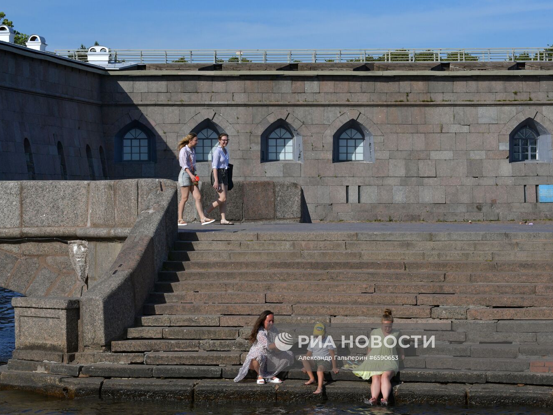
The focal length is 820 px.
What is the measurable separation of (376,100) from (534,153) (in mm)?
5950

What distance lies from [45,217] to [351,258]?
14.6 ft

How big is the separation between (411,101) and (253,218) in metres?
13.0

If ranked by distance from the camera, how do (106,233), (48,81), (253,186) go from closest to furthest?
(106,233), (253,186), (48,81)

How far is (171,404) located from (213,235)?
3757 mm

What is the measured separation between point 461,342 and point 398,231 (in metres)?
3.29

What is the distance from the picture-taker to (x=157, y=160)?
28.0 meters

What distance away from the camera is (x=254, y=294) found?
10.2 m

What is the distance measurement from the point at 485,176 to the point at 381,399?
2098cm

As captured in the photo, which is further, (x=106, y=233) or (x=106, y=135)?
(x=106, y=135)

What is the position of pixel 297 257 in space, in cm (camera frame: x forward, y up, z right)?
(1131, -69, 29)

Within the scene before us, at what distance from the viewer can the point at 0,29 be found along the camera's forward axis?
25917 mm

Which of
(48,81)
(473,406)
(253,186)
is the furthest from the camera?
(48,81)

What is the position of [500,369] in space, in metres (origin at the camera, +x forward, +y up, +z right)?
(8.70, -1.72, 2.38)

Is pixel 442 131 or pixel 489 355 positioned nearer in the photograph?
pixel 489 355

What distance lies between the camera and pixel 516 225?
16.4m

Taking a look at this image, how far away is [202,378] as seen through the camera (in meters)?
8.91

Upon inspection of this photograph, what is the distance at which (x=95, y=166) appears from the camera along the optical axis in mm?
27388

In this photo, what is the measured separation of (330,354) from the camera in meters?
8.77

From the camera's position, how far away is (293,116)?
92.7 feet

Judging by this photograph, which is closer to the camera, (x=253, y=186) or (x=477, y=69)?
(x=253, y=186)

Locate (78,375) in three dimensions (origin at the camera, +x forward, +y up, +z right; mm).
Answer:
(9038, -1850, -2186)

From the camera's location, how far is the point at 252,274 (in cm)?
1080
